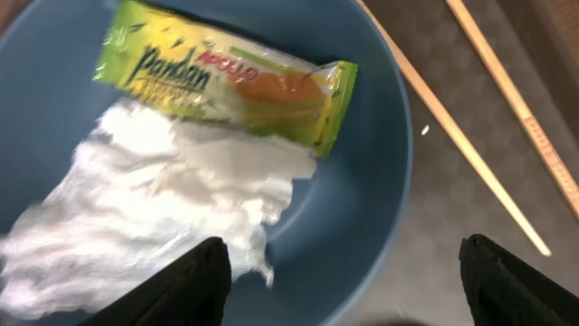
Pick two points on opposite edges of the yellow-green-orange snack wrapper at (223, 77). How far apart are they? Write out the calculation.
True size ~ 13.0 cm
Endpoints: (104, 43), (345, 113)
Size in the image = sqrt((345 - 104)**2 + (113 - 43)**2) = 251 px
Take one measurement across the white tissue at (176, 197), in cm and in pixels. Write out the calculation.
True size ~ 12.6 cm
Endpoints: (20, 215), (291, 184)
Size in the image = sqrt((291 - 20)**2 + (215 - 184)**2) = 273 px
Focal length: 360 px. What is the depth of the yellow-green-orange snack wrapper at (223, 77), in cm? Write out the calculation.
Depth = focal length * true size / size in the image = 360 * 13.0 / 251 = 18.6 cm
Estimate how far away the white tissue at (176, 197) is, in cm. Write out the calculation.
Depth = focal length * true size / size in the image = 360 * 12.6 / 273 = 16.6 cm
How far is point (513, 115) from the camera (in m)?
0.21
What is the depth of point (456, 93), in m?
0.21
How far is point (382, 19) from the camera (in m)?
0.22
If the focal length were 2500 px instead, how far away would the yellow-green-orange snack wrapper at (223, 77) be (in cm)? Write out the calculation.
Depth = focal length * true size / size in the image = 2500 * 13.0 / 251 = 129.5 cm
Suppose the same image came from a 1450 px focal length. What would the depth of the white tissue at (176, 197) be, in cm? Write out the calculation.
Depth = focal length * true size / size in the image = 1450 * 12.6 / 273 = 66.9 cm
